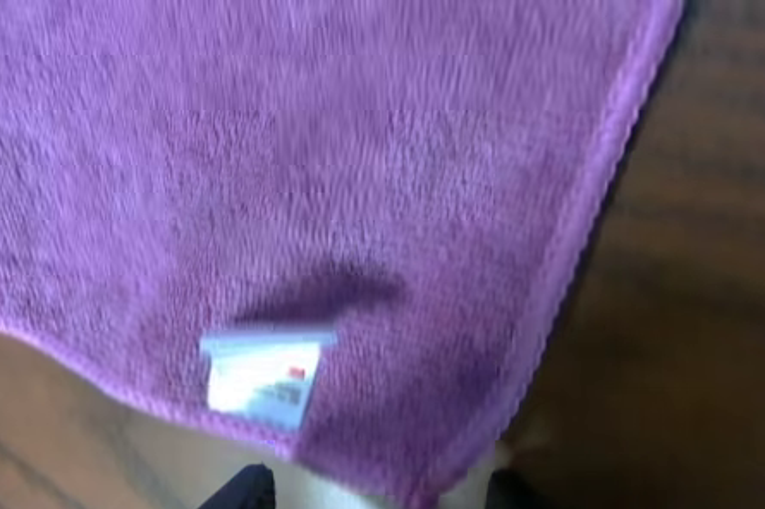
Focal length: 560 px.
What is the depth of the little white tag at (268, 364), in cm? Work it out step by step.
True span ≈ 1.7 cm
Opposite edges: (268, 329), (268, 422)
Apparent span = 422 - 329 = 93 px
Distance from the camera = focal length × true span / apparent span = 560 × 1.7 / 93 = 10.2 cm
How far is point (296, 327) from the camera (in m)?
0.100
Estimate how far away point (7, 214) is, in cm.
12.6
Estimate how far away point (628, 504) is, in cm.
9.0
